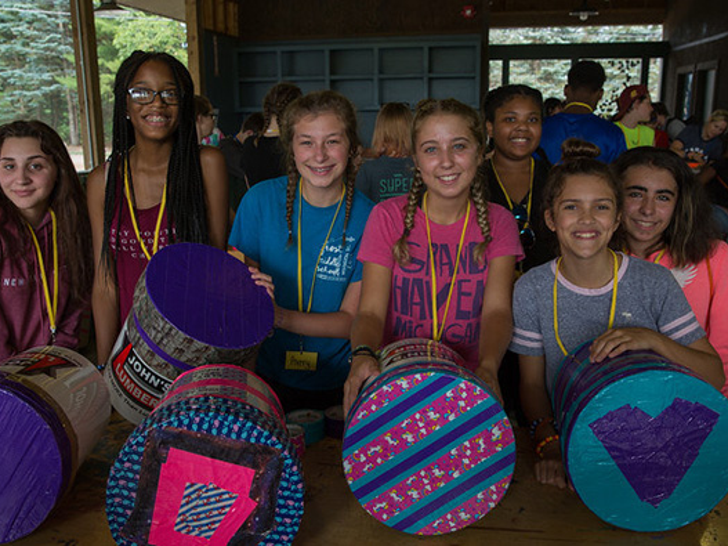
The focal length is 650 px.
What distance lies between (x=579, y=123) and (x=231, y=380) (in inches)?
115

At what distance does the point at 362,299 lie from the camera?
1678 millimetres

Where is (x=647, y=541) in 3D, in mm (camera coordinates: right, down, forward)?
(522, 494, 1212)

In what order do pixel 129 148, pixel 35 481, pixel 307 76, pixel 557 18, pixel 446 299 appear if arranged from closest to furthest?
pixel 35 481 → pixel 446 299 → pixel 129 148 → pixel 307 76 → pixel 557 18

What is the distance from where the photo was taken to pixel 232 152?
17.4 ft

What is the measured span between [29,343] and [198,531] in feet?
3.51

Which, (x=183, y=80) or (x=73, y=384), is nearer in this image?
(x=73, y=384)

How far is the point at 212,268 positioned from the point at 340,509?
0.57 metres

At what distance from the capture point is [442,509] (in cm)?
120

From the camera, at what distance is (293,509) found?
1.11 metres

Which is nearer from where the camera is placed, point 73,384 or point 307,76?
point 73,384

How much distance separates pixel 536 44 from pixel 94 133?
931 cm

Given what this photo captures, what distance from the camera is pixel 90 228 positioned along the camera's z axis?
198cm

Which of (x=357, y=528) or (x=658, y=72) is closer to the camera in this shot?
(x=357, y=528)

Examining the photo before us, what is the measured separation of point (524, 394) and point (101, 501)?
1009 mm

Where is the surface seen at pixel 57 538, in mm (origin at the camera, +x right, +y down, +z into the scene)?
(-571, 493, 1205)

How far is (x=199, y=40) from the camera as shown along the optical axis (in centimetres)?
840

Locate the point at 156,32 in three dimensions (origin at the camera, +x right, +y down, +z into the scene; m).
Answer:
(-3.31, -3.84, 10.37)

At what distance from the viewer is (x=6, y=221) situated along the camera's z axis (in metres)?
1.87

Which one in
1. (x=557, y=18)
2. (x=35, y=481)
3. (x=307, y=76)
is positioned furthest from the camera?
(x=557, y=18)

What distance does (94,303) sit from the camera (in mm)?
1892

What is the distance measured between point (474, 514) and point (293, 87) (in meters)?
2.78

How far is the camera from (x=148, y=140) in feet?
6.42
